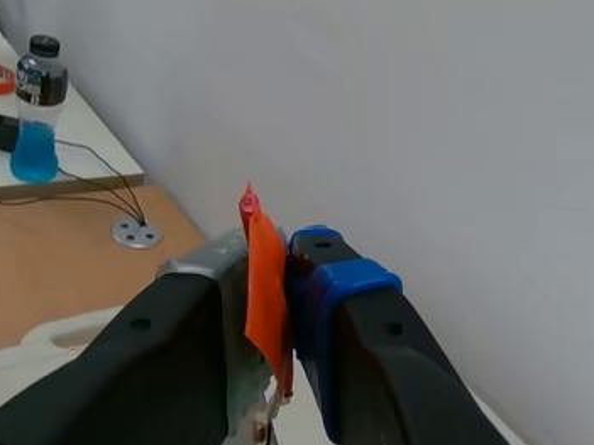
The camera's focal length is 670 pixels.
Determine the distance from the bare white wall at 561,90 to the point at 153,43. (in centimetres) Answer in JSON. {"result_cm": 71.8}
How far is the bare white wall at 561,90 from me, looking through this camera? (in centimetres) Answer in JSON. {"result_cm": 58.0}
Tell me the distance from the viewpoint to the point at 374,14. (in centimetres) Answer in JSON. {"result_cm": 73.2}
